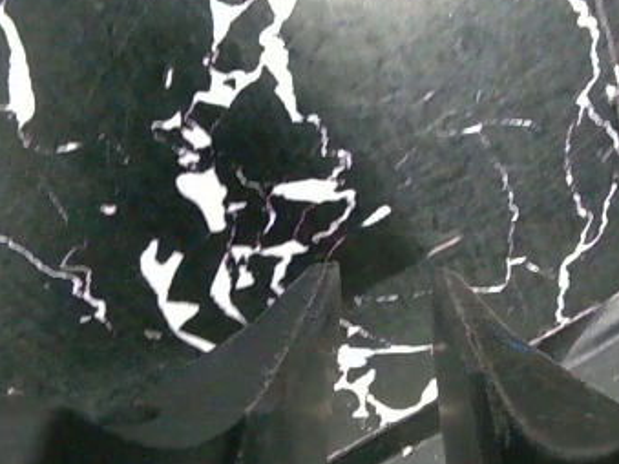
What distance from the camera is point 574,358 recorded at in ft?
0.66

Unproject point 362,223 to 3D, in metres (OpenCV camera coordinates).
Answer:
(0.011, -0.002, 0.151)

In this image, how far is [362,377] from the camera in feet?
0.59

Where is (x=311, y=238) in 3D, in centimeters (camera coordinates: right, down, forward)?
(0.1, 0.1, 15.0)

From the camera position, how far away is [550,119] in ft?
0.48

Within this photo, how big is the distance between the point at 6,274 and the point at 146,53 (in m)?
0.05

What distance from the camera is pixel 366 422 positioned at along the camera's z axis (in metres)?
0.19

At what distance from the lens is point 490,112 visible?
0.14m

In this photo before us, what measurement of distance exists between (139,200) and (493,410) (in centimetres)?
8.0

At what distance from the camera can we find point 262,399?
88 millimetres

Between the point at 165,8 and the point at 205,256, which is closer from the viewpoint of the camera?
the point at 165,8

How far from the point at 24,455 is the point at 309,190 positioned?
0.11 metres

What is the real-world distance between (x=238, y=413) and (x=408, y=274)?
0.09 metres

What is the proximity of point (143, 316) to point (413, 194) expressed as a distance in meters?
0.06

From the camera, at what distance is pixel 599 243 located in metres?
0.17

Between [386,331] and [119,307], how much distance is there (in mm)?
61

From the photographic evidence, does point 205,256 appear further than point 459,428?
Yes

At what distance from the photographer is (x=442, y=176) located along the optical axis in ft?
0.49

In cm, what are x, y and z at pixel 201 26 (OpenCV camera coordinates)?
(-1.8, -3.4, 12.0)

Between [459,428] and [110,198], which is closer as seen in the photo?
[459,428]

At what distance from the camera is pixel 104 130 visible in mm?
127
